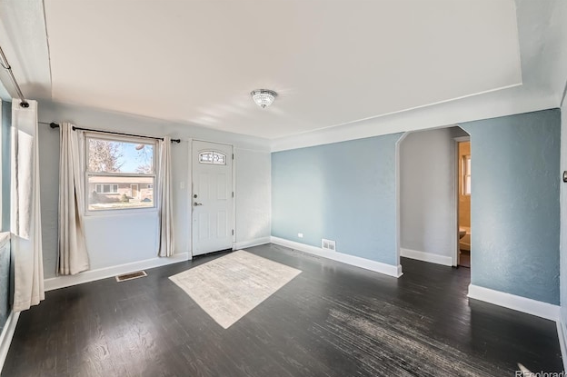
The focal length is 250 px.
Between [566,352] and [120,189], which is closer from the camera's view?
[566,352]

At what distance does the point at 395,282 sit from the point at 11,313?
4278 mm

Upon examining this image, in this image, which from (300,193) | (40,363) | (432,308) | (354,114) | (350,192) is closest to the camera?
(40,363)

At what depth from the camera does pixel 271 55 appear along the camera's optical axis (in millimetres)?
1955

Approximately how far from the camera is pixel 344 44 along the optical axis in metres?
1.80

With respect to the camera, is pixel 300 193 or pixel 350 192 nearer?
pixel 350 192

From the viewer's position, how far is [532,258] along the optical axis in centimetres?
264

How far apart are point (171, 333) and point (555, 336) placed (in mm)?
3421

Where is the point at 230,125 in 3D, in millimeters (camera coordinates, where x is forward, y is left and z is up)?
(4276, 900, 1066)

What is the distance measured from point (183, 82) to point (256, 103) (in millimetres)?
773

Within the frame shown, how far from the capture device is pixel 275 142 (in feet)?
18.3

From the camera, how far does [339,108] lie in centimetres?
326

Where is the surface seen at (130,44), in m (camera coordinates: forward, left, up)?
(1.82, 1.10, 1.04)

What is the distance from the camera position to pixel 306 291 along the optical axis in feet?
10.5

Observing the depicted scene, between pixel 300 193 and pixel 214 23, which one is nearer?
pixel 214 23

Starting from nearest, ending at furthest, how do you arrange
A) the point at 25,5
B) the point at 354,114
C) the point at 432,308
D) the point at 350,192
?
the point at 25,5 → the point at 432,308 → the point at 354,114 → the point at 350,192

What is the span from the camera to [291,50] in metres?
1.88

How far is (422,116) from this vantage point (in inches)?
134

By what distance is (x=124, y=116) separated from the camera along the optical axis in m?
3.69

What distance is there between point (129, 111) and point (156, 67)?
1.67 metres

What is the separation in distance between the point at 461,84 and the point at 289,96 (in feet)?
5.63

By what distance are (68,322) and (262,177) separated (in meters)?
3.91

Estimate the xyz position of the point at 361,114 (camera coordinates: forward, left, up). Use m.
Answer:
(3.52, -1.09, 1.03)
